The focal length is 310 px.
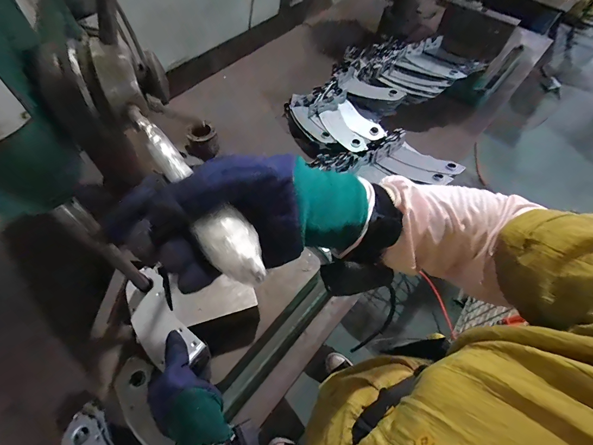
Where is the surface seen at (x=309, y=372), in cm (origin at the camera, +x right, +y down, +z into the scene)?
(5.2, 58.3, 122.0)

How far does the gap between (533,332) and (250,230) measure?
0.740 feet

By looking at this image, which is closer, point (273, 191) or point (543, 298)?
point (273, 191)

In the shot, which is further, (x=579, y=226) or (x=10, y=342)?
(x=10, y=342)

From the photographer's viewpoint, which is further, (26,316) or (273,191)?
(26,316)

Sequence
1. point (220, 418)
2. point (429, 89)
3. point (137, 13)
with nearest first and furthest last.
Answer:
point (220, 418)
point (429, 89)
point (137, 13)

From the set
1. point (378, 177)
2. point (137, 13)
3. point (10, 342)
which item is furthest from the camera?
point (137, 13)

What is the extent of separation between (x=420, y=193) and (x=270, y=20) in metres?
1.687

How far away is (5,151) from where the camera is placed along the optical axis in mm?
227

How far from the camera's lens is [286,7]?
1.625 meters

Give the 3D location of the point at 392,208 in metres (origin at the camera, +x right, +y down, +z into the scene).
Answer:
(0.084, -0.012, 0.274)

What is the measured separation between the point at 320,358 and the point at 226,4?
1601mm

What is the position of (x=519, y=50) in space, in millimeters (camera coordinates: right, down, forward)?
(756, -583, 1062)

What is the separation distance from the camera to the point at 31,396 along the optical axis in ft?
1.773

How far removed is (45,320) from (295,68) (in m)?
0.948

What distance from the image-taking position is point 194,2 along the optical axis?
1.204m

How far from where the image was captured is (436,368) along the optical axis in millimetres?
253

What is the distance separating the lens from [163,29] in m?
1.098

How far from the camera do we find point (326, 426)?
375mm

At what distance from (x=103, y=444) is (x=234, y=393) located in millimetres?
208

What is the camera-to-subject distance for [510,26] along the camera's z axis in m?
0.941

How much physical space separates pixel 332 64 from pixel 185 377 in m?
0.998

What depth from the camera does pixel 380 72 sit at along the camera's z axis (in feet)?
2.919
